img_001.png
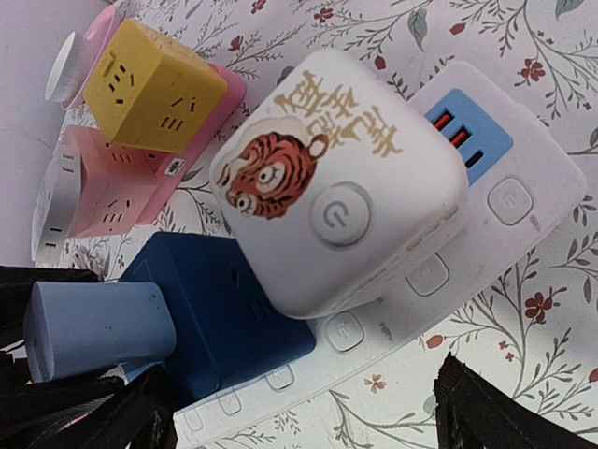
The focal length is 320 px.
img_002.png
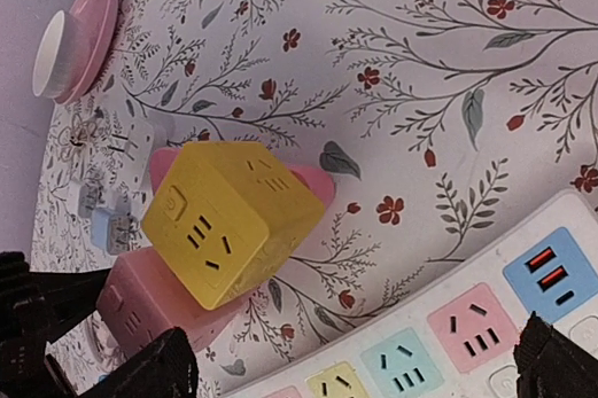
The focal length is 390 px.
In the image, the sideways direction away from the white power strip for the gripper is left.
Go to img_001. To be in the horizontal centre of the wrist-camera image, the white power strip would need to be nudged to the left.
